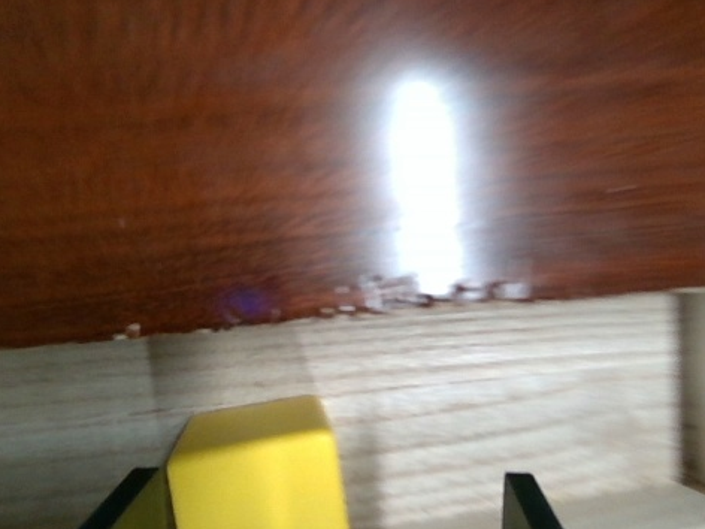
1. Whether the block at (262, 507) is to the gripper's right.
no
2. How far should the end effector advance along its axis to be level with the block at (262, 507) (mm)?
roughly 8 mm
